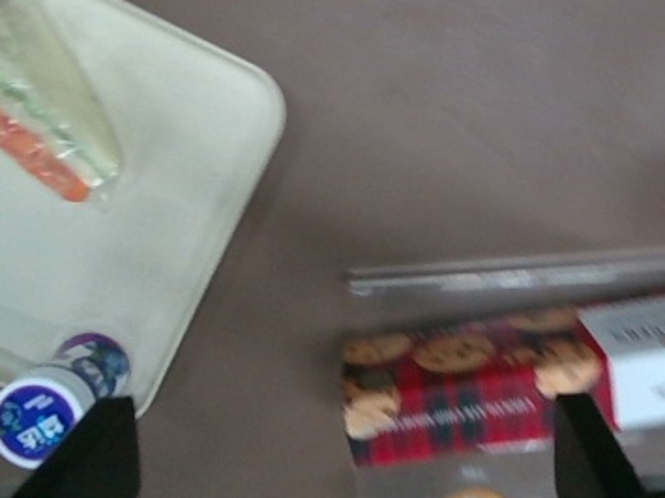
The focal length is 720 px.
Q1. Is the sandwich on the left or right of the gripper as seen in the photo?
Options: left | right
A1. left

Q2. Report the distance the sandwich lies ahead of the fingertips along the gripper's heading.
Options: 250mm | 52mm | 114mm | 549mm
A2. 250mm

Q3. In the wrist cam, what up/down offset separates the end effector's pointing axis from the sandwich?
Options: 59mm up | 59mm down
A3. 59mm up

